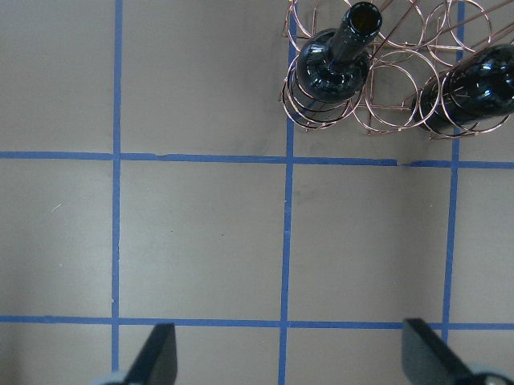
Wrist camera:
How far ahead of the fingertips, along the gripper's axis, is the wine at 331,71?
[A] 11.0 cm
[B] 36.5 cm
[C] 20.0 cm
C
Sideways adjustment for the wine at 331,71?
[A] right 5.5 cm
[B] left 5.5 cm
A
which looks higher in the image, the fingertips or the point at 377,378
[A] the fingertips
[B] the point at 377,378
A
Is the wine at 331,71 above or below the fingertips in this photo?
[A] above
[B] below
A
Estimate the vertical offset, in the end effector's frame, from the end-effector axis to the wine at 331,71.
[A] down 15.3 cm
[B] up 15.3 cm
B
